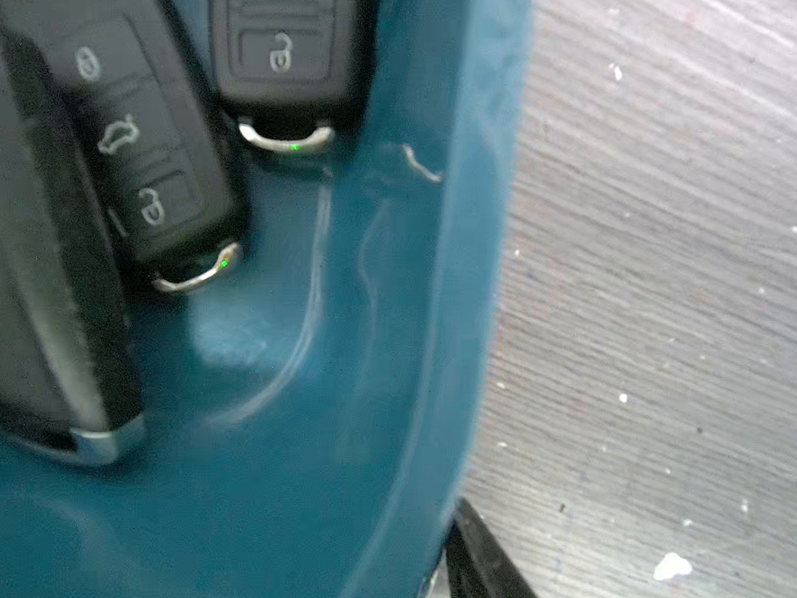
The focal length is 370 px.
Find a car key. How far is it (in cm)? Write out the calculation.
Position in the image: (291, 18)
Edges: (212, 60), (372, 60)
Size in pixels = 372 - 212 = 160 px
True size ~ 3.0 cm
Distance from the camera = focal length * true size / size in pixels = 370 * 3.0 / 160 = 6.9 cm
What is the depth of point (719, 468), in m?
0.10
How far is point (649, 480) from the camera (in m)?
0.10
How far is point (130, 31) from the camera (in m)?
0.07
